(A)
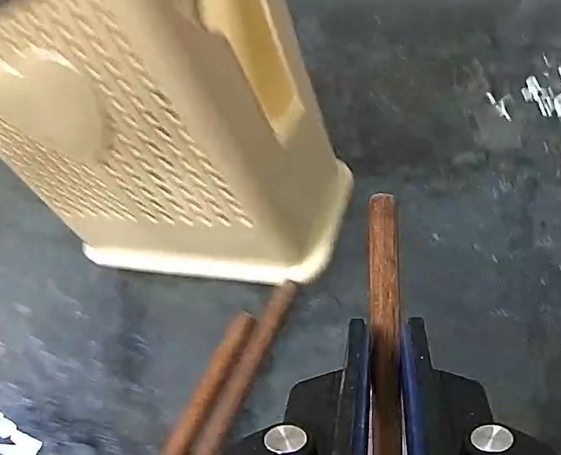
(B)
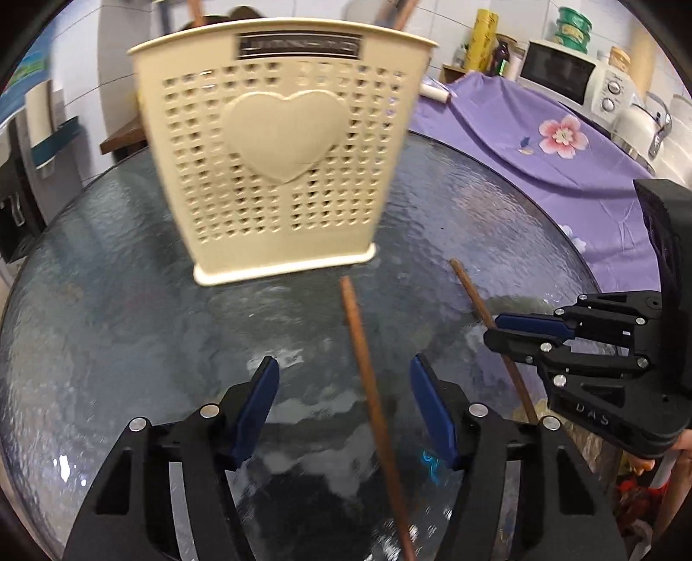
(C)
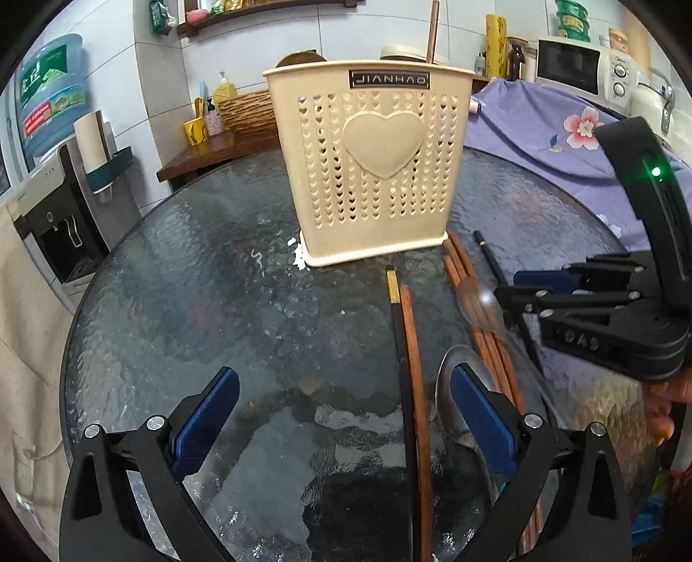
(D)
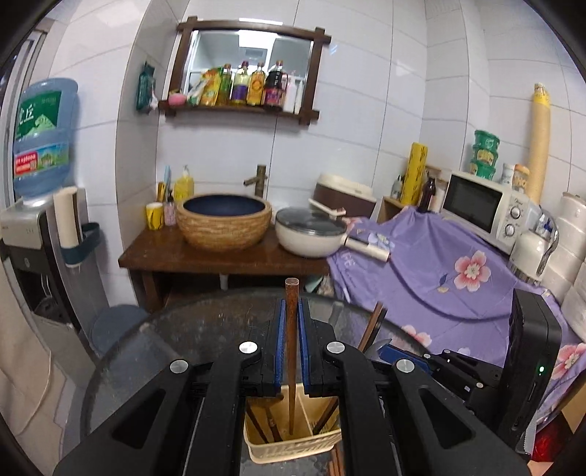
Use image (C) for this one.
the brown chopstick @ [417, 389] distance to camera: 0.136m
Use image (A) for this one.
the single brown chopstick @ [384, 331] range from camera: 0.119m
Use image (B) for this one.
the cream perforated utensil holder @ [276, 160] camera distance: 0.114m
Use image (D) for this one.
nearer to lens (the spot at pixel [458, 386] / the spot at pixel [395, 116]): the spot at pixel [458, 386]
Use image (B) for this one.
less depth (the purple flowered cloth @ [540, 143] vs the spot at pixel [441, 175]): the spot at pixel [441, 175]
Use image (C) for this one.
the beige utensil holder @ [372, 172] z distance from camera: 0.169m
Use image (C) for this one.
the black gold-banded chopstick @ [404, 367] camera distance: 0.149m
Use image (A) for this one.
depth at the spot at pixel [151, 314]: 0.231m
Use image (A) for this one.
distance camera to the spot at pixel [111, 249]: 0.251m
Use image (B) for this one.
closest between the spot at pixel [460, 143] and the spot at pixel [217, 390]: the spot at pixel [217, 390]
